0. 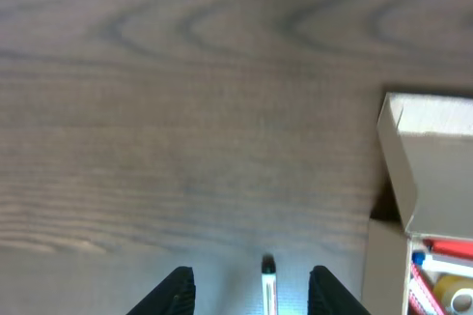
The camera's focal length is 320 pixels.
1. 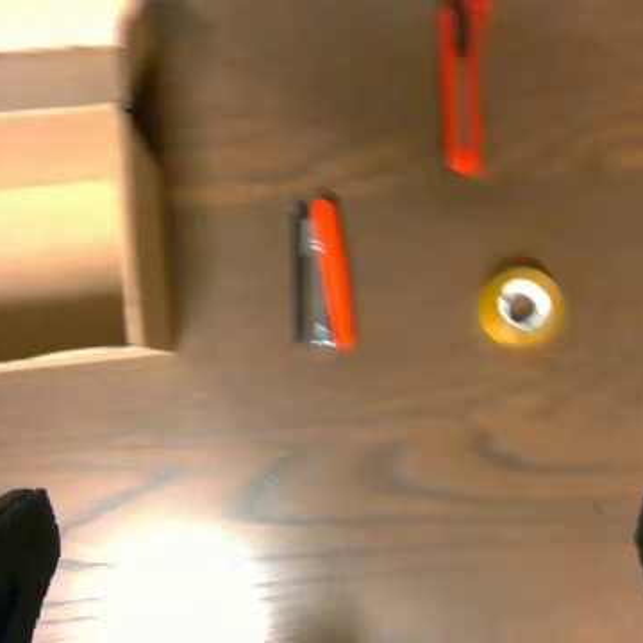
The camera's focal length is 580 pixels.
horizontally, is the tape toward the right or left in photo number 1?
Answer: right
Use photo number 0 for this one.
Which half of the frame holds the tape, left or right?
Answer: right
